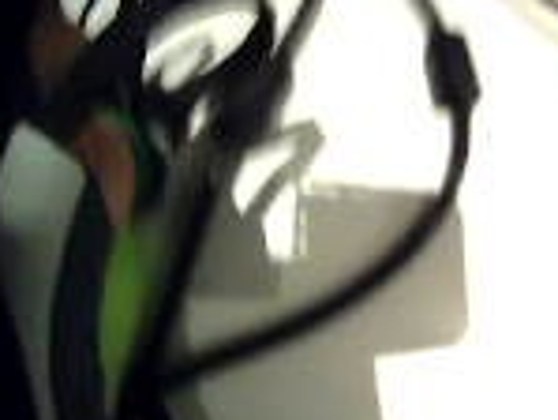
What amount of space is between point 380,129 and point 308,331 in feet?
0.186

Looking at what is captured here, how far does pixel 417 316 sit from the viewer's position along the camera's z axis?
0.232ft

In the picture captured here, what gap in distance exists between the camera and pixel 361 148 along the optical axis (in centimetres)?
8.2

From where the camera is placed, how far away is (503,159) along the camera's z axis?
71 millimetres

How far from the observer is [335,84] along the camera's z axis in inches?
3.41

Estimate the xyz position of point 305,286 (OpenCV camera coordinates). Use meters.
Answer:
(0.006, 0.019, 0.078)

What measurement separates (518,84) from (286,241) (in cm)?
9.0

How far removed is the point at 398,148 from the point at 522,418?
0.090 metres

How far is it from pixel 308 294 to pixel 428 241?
1.32 inches

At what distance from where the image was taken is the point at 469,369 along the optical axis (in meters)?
0.064

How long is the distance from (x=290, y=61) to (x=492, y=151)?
2.52 inches

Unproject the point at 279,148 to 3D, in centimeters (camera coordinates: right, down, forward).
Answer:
(-0.1, -1.6, 8.6)

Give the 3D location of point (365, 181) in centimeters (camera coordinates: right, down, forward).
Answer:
(2.3, -0.7, 8.0)

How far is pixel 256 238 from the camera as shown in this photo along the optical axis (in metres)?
0.083

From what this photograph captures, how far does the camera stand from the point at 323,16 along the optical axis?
0.307 ft

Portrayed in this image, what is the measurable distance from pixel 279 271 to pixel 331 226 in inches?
0.70

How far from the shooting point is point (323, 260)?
0.078 metres

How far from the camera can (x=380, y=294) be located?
0.074m
